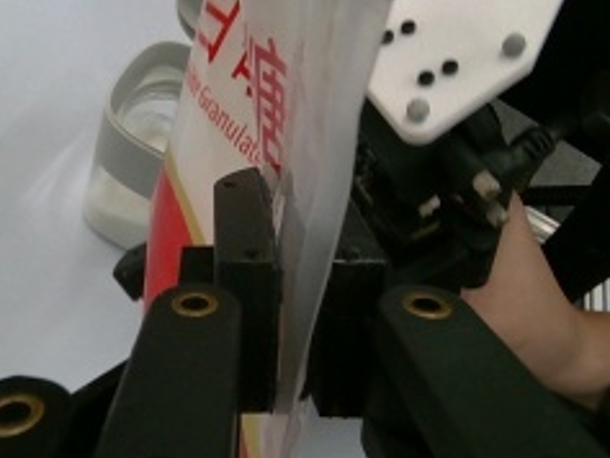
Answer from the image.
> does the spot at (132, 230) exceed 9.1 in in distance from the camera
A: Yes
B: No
A
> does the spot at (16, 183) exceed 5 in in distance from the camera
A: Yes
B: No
A
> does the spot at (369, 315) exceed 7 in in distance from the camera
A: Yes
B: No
B
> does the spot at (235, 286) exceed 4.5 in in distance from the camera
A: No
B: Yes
A
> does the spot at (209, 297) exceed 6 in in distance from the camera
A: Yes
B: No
B
